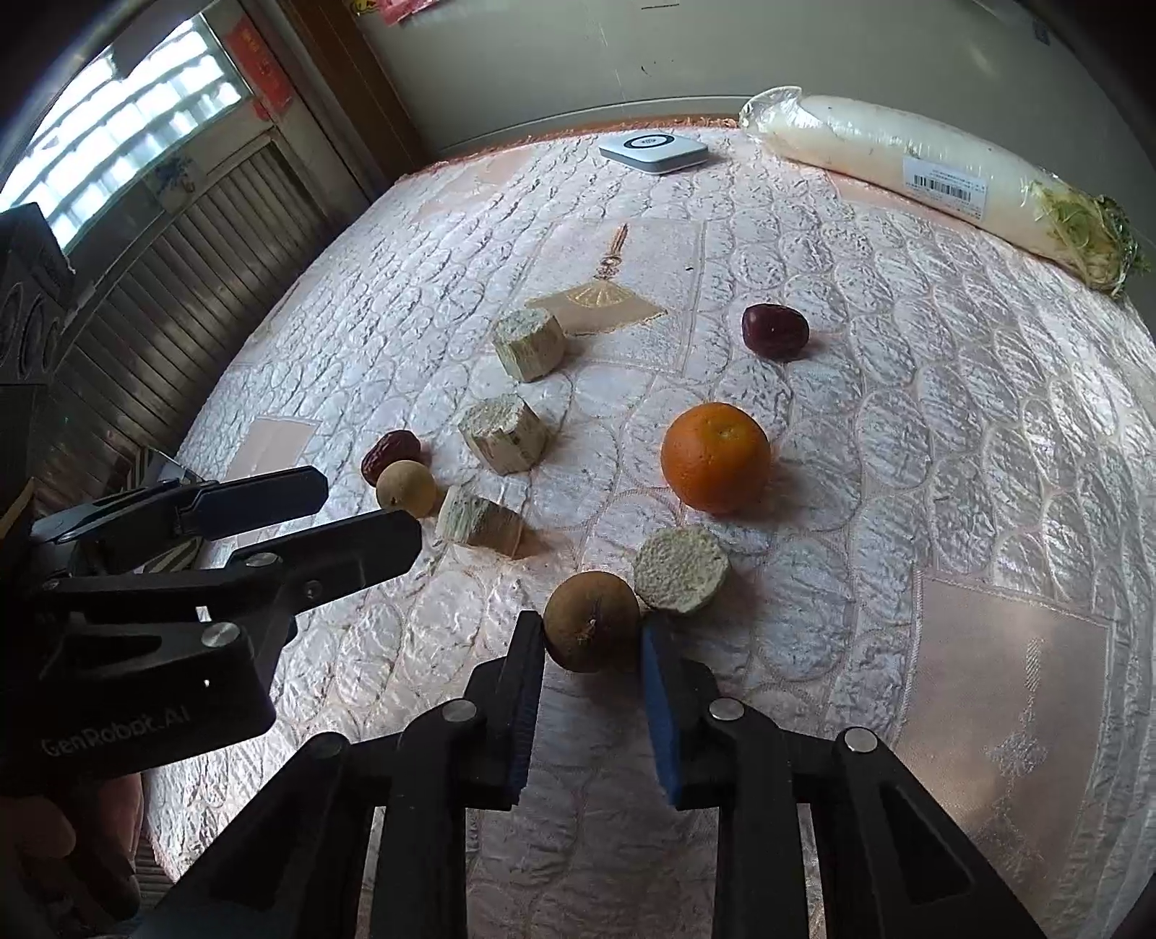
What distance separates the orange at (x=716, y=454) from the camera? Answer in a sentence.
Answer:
The camera is separated from the orange at (x=716, y=454) by 12.2 centimeters.
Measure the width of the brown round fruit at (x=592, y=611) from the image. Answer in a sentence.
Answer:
The real width of the brown round fruit at (x=592, y=611) is roughly 2.5 centimeters.
